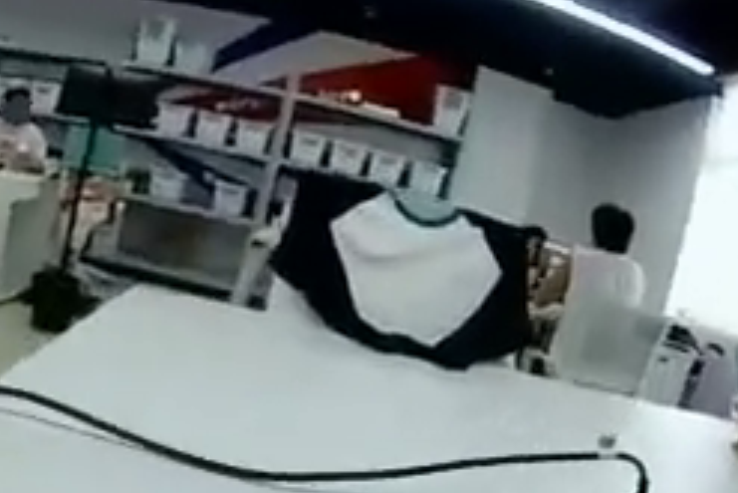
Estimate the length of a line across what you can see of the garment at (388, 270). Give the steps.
Real span ≈ 45.7 cm
Edges: (282, 244), (528, 306)
Span in the image = √((528 − 282)² + (306 − 244)²) = 254 px
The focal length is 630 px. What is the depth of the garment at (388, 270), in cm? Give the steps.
Distance from the camera = focal length × real span / span in the image = 630 × 45.7 / 254 = 113.4 cm
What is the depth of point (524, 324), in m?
1.086
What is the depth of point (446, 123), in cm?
489.3
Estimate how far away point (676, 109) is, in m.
4.080
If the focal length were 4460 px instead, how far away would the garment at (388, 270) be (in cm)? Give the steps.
Distance from the camera = focal length × real span / span in the image = 4460 × 45.7 / 254 = 802.4 cm
